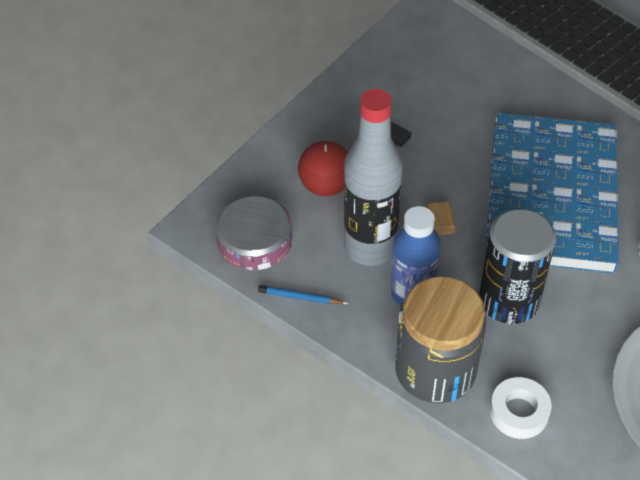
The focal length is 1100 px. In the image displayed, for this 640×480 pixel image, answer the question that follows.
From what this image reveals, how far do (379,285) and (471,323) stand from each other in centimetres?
18.8

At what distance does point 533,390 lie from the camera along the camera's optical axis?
3.650 feet

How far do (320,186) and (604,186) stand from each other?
0.33 m

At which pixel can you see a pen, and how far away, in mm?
(298,295), 1201 mm

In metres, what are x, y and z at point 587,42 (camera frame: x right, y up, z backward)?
(0.345, 0.255, -1.424)

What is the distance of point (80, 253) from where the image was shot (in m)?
2.12

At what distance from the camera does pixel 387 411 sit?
1907 millimetres

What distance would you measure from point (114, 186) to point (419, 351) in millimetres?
1294

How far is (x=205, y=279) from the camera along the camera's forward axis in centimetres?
124.5

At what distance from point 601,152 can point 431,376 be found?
0.40 m

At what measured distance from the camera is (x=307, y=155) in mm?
1262

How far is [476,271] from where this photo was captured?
1226 millimetres

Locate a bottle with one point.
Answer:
(414,252)

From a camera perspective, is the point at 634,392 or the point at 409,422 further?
the point at 409,422

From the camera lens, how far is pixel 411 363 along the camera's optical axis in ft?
3.55

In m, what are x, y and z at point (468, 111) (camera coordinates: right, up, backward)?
(0.185, 0.160, -1.376)

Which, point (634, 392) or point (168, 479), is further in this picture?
point (168, 479)

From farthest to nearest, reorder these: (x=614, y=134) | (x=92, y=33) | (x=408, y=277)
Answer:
(x=92, y=33) > (x=614, y=134) > (x=408, y=277)

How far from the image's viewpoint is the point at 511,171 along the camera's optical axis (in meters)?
1.29
